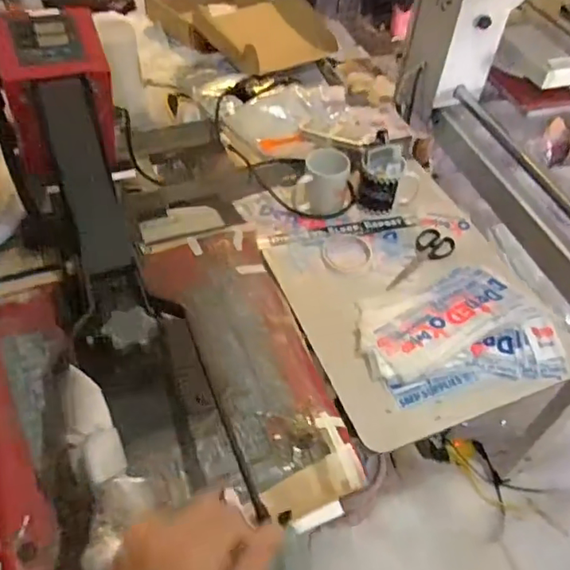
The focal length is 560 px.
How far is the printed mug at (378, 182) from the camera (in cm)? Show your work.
Opposite edges: (386, 144), (375, 212)
Physical span ≈ 12.5 cm
Span in the image = √((386 − 375)² + (212 − 144)²) = 69 px
Depth = focal length × physical span ÷ span in the image = 560 × 12.5 ÷ 69 = 101.4 cm
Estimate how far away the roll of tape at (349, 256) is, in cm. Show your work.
Opposite edges: (320, 253), (372, 253)
Physical span ≈ 8.9 cm
Span in the image = 372 − 320 = 52 px
Depth = focal length × physical span ÷ span in the image = 560 × 8.9 ÷ 52 = 95.8 cm
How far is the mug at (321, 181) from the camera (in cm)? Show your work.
Opposite edges: (322, 147), (322, 215)
Physical span ≈ 12.4 cm
Span in the image = 215 − 147 = 68 px
Depth = focal length × physical span ÷ span in the image = 560 × 12.4 ÷ 68 = 102.1 cm
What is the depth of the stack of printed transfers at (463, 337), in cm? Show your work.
Opposite edges: (359, 350), (550, 317)
Physical span ≈ 30.4 cm
Span in the image = √((550 − 359)² + (350 − 317)²) = 194 px
Depth = focal length × physical span ÷ span in the image = 560 × 30.4 ÷ 194 = 87.8 cm
